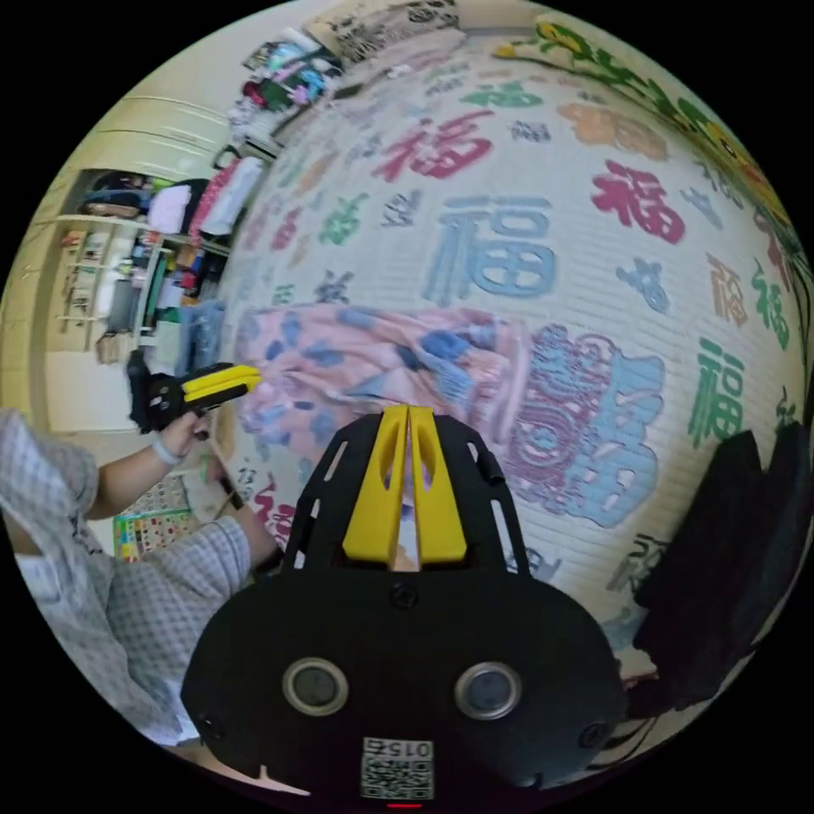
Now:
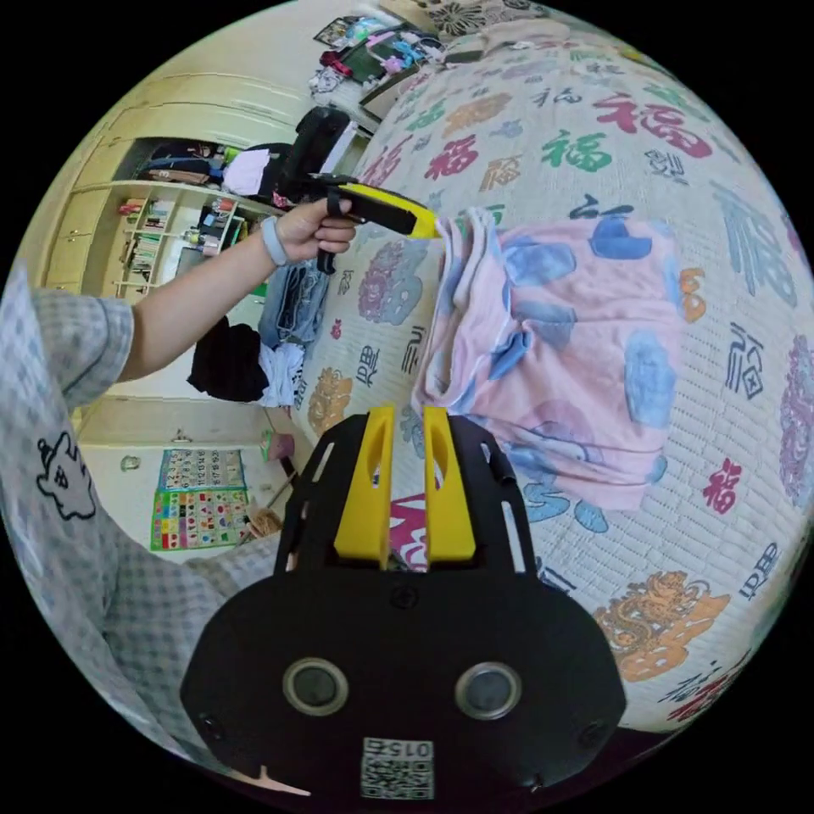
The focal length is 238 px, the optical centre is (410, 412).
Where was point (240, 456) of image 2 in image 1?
[182, 481]
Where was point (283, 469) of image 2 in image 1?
[223, 489]
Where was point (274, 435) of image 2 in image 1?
[211, 458]
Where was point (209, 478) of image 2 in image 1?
[157, 504]
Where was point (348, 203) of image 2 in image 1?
moved
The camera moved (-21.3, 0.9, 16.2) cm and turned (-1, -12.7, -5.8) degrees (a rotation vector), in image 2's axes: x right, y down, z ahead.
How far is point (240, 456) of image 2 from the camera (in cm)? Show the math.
Match in image 1: (182, 481)
Lens distortion: too large to triangulate
Estimated depth ≈ 157.7 cm
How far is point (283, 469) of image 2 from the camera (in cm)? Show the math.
Match in image 1: (223, 489)
Lens distortion: too large to triangulate
Estimated depth ≈ 166.1 cm
